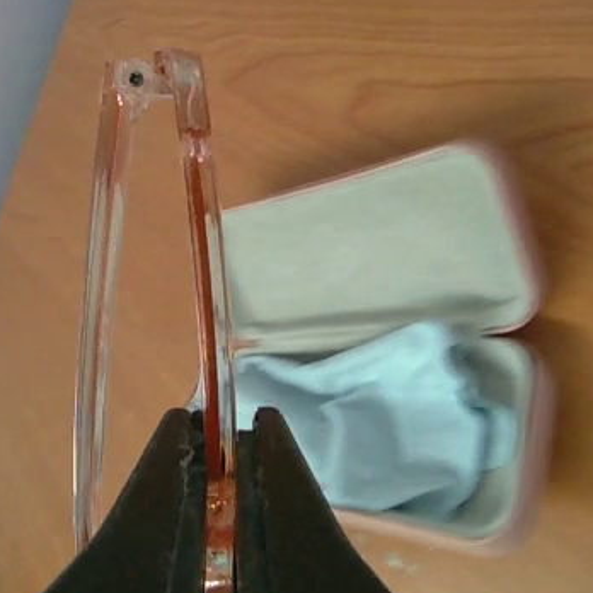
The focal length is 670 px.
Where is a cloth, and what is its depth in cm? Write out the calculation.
Location: (394, 430)
Edges: (364, 345), (391, 509)
Apparent size = sqrt((391 - 364)^2 + (509 - 345)^2) = 166 px
Real size: about 6.3 cm
Distance from the camera = focal length * real size / apparent size = 670 * 6.3 / 166 = 25.4 cm
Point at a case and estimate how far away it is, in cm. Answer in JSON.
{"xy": [338, 261], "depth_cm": 29.3}
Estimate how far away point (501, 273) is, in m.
0.236
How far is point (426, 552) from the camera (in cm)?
24.9
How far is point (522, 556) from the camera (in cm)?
22.3
